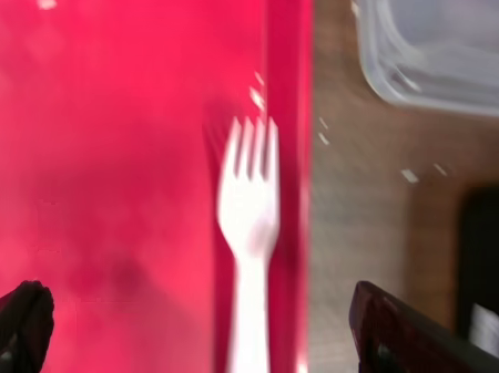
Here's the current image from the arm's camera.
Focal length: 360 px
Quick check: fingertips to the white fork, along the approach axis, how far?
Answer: 5.6cm.
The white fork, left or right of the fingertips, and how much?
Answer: Right by 1.9cm.
